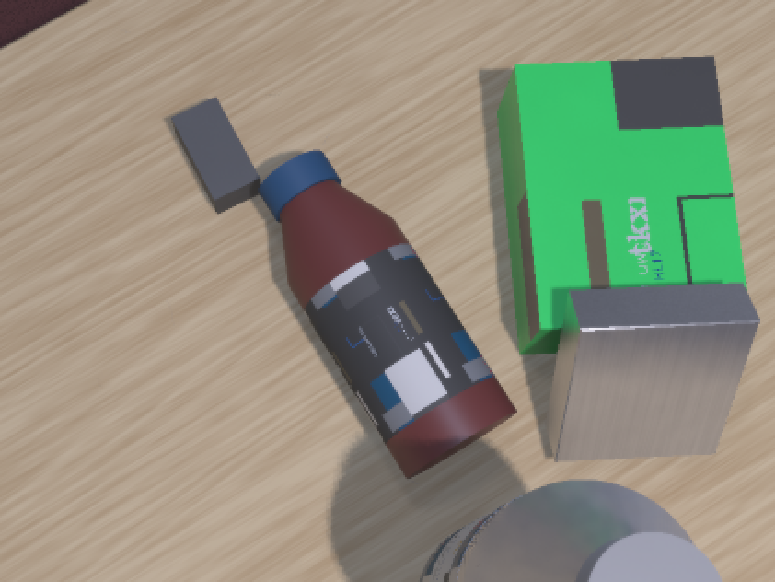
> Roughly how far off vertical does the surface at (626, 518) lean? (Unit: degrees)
27
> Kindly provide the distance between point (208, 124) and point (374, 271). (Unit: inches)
4.0
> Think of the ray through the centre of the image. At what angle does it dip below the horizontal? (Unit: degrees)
74
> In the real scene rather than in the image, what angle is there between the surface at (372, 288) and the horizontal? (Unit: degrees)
4
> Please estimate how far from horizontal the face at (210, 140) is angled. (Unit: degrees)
0
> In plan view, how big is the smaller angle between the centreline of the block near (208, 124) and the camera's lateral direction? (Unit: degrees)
62
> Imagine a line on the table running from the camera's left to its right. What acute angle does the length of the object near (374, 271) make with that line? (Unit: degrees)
58
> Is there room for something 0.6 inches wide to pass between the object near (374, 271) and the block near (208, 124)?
nope
